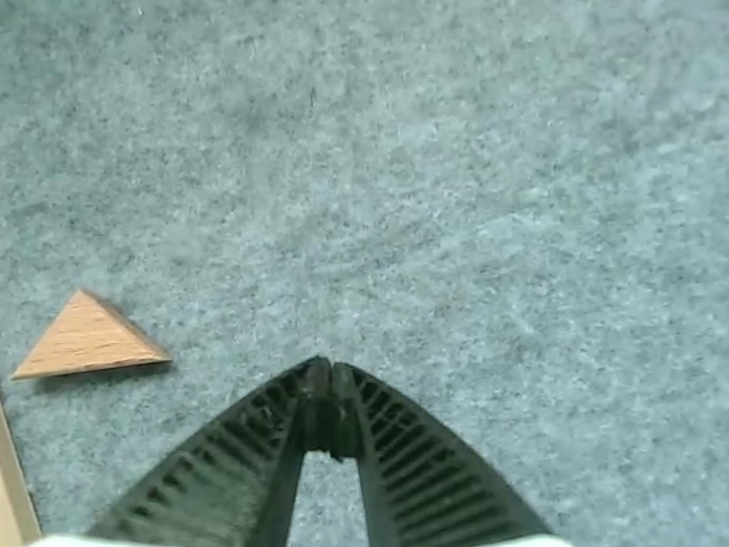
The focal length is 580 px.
Q: Compute the depth of the point at (283,211) in camera coordinates. In cm, please.
A: 18 centimetres
Q: Pick the nearer of the point at (426,283) and the point at (234,506).
A: the point at (234,506)
Q: How far from the point at (234,506) is the small plain wooden triangle at (83,338)? In cm, please.
A: 11 centimetres
